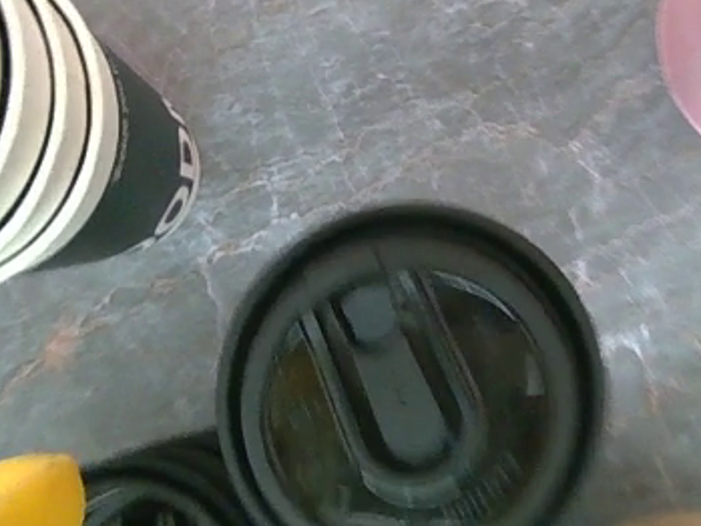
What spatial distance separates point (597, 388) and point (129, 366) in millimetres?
191

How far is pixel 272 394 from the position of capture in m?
0.173

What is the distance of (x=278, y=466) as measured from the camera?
174mm

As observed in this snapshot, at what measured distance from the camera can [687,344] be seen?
275 millimetres

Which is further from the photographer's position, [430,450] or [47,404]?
[47,404]

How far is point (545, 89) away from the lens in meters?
0.283

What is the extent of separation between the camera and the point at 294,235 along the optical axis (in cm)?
29.8

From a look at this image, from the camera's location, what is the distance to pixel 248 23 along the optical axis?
301mm

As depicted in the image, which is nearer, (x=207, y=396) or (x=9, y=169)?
(x=9, y=169)

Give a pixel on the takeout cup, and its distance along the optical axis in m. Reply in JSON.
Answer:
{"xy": [414, 394], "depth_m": 0.167}

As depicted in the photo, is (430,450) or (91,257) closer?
(430,450)

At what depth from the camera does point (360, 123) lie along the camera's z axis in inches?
11.58

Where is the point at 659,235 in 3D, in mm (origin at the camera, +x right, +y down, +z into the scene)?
(113, -10, 277)

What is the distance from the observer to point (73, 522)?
3.90 inches

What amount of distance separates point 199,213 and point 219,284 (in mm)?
28

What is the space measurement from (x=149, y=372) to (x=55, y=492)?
216mm

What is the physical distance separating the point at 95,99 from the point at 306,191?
112mm

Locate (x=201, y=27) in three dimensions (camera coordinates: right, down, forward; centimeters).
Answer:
(-5.7, -9.1, 30.4)
